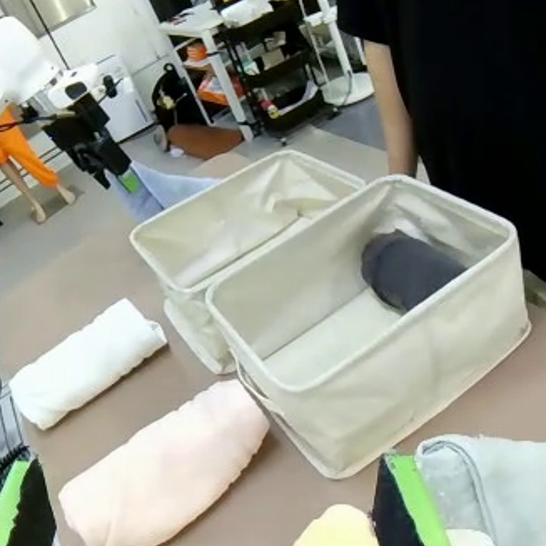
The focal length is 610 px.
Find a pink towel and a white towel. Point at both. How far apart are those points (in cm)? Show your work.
Pink towel: pixel (169, 466), depth ≈ 58.6 cm
White towel: pixel (87, 359), depth ≈ 79.2 cm
Gap in the image plane ≈ 15.1 cm
Depth gap = 79.2 - 58.6 = 20.6 cm
Straight-line distance = √(gap in the image plane² + depth gap²) = √(15.1² + 20.6²) = 25.5 cm
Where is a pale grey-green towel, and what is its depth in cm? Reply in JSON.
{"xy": [535, 488], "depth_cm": 34.9}
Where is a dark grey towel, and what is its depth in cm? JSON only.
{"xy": [409, 267], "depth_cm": 65.1}
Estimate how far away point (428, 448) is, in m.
0.335
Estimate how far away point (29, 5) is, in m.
4.030
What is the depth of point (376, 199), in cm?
70.7
